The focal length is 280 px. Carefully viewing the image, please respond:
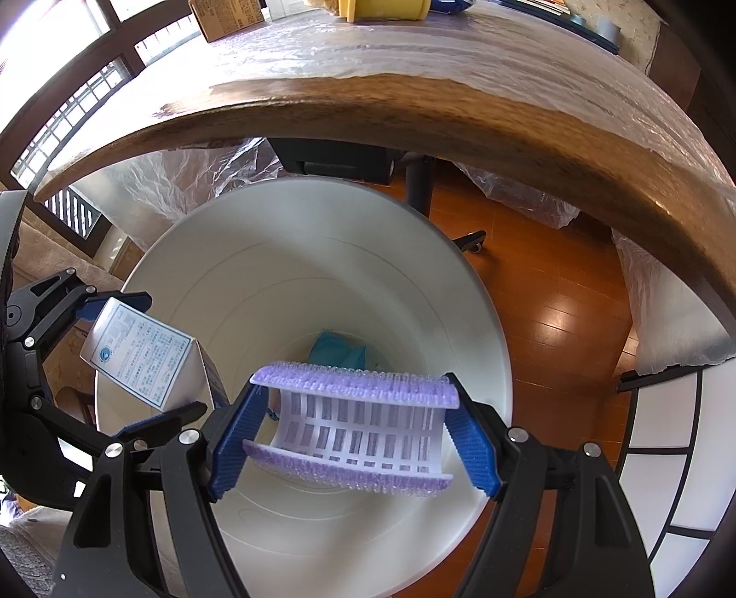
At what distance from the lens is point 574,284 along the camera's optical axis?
2.702ft

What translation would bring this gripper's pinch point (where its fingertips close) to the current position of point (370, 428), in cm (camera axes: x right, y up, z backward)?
(0.5, -0.7, 3.1)

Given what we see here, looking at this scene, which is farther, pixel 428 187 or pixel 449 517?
pixel 428 187

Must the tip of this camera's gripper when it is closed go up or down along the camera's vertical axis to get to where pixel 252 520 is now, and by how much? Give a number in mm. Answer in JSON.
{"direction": "down", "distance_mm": 136}

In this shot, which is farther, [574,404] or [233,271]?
[574,404]

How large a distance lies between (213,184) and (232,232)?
1.610ft

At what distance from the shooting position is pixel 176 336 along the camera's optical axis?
0.131 m

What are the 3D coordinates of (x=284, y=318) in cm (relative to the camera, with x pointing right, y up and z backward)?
(-6.8, -0.8, -27.0)

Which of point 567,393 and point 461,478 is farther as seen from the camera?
point 567,393

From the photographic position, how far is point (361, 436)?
9.7 centimetres

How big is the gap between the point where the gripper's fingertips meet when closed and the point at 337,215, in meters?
0.108

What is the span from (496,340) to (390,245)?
8.4 cm

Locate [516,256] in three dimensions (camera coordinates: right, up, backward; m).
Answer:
(0.587, 0.193, -0.892)

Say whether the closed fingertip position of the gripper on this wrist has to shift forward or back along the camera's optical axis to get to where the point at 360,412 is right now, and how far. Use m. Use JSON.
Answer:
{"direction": "back", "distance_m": 0.029}

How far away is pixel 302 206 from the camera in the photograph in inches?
7.17

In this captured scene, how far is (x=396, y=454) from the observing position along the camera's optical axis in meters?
0.093

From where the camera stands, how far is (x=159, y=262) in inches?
7.42

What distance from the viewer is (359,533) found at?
15.9 centimetres

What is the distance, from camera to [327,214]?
0.179 metres

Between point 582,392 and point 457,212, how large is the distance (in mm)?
803

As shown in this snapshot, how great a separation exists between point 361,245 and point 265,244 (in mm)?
83

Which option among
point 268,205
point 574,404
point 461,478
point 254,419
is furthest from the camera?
point 574,404

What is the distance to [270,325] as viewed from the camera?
0.898 ft

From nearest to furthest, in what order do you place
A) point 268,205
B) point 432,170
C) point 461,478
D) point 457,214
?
point 461,478 → point 268,205 → point 432,170 → point 457,214

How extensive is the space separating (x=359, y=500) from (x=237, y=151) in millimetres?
672

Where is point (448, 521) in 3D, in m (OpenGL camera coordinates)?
(0.047, -0.106, -0.106)

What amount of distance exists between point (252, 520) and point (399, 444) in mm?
176
